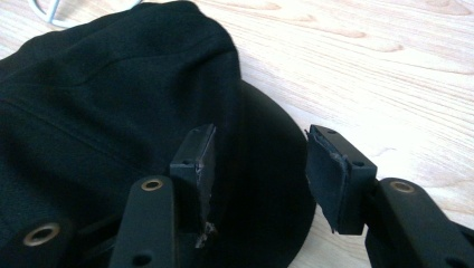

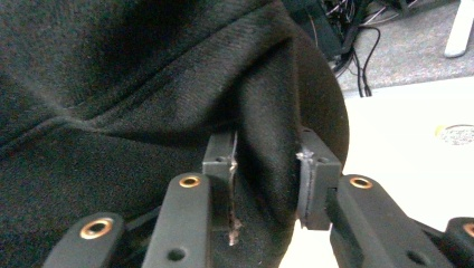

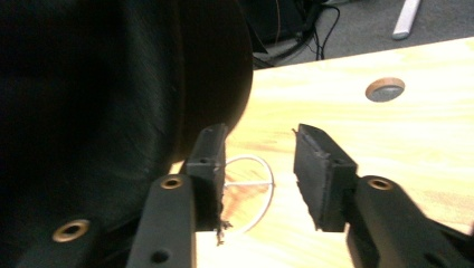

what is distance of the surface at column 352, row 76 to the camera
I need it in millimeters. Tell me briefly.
The surface at column 352, row 76 sits about 410 millimetres away.
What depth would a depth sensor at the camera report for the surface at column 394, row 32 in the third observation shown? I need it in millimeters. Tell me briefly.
1162 millimetres or so.
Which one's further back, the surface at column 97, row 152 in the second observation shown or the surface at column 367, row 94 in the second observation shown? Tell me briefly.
The more distant is the surface at column 367, row 94 in the second observation shown.
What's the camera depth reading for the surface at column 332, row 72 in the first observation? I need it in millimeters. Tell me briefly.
Around 215 millimetres.
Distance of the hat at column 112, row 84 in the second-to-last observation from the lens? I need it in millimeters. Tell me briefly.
Somewhere near 100 millimetres.
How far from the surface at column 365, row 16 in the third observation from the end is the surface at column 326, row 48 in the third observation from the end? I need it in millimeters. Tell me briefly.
Looks like 56 millimetres.
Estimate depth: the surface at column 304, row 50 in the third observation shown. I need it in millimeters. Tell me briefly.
The depth is 1554 millimetres.
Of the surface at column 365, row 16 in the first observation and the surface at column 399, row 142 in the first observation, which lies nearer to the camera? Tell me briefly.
That's the surface at column 399, row 142 in the first observation.
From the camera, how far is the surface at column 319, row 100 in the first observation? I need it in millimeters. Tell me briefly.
Its depth is about 208 millimetres.
